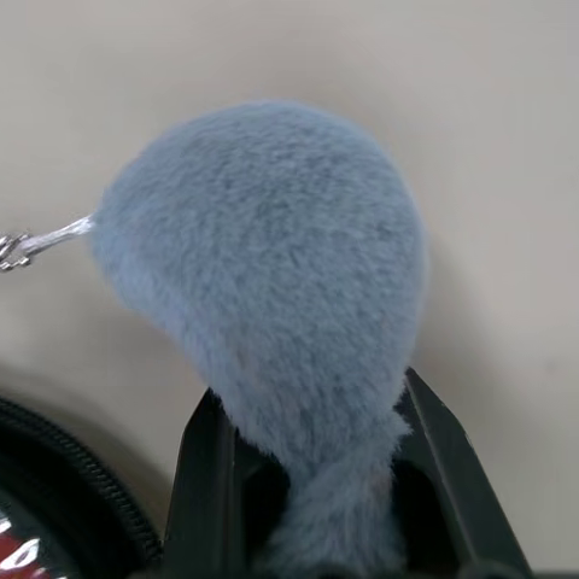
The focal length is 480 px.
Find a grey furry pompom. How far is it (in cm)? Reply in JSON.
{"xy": [263, 264], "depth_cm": 6.4}
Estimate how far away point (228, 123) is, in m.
0.076
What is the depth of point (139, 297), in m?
0.069
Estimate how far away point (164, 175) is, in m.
0.073
